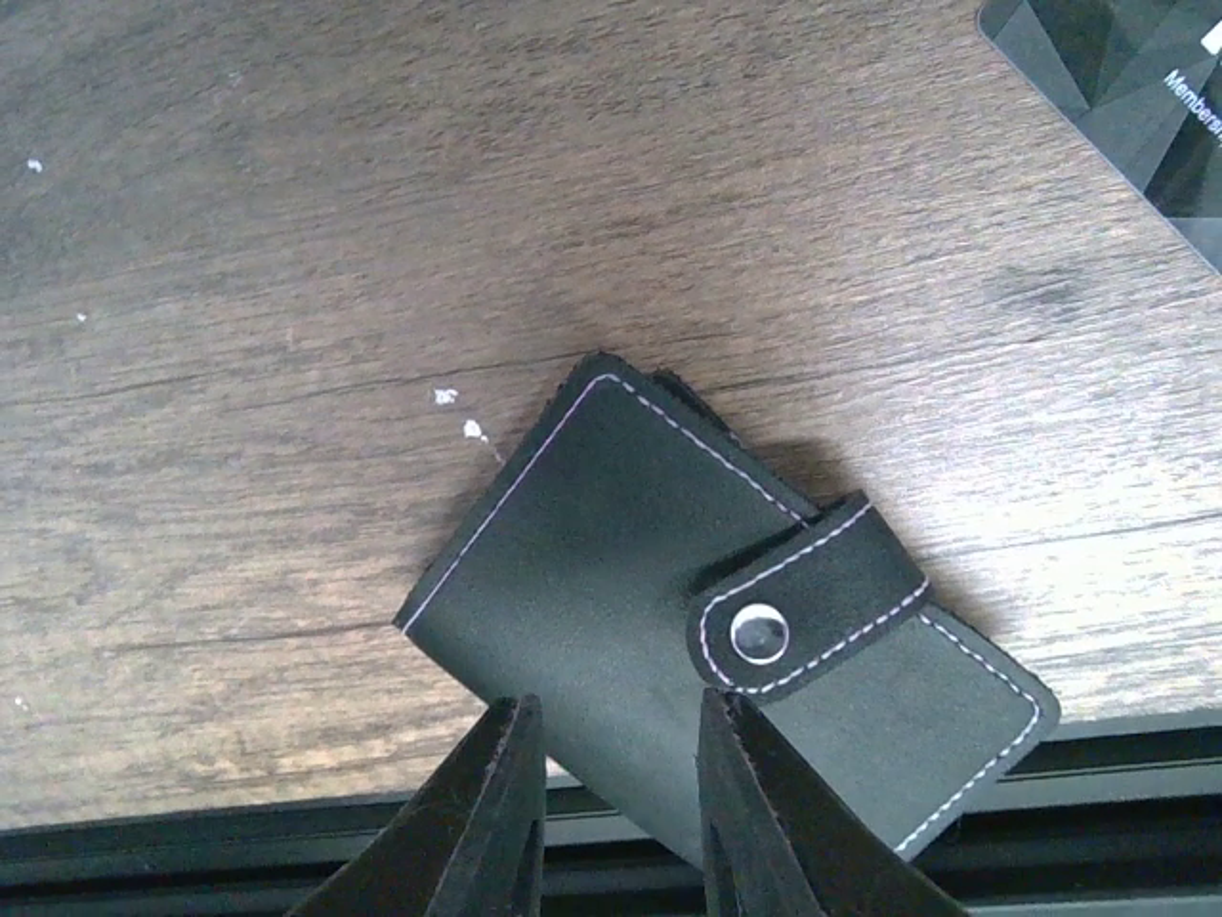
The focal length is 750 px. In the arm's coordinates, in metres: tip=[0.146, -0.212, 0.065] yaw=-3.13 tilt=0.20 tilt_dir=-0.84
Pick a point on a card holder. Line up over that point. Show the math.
Card holder: pixel (631, 556)
Going straight down, the gripper lands at: (653, 600)
Offset right in the image ≈ -0.004 m
Offset up in the image ≈ 0.008 m
Image right, in the arm's axes = (cos(yaw), sin(yaw)) = (cos(-3.13), sin(-3.13)) = (-1.000, -0.012)
Image up, in the arm's axes = (-sin(yaw), cos(yaw)) = (0.012, -1.000)
Move = offset right · image right + offset up · image up = -0.004 · (-1.000, -0.012) + 0.008 · (0.012, -1.000) = (0.004, -0.008) m
New position = tip + move = (0.146, -0.212) + (0.004, -0.008) = (0.150, -0.220) m
Distance to move = √(0.004² + (-0.008)²) = 0.009 m
Already lined up (within 0.02 m)? 0.009 < 0.02, so yes
